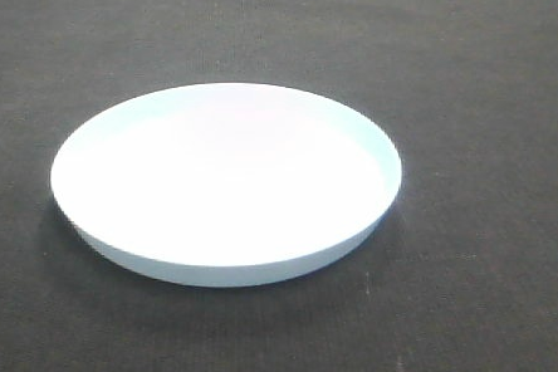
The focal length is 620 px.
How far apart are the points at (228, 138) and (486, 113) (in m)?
0.182
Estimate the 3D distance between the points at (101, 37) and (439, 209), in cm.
37.1
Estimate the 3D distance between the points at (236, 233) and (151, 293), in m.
0.053
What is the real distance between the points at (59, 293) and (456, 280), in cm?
17.4
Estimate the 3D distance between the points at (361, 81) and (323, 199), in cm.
17.4
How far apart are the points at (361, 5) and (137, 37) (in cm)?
24.5
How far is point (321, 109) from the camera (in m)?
0.394
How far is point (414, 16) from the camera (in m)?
0.627
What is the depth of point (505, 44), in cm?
55.6
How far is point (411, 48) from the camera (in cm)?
54.7
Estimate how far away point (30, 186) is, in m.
0.349
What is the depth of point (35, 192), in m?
0.344
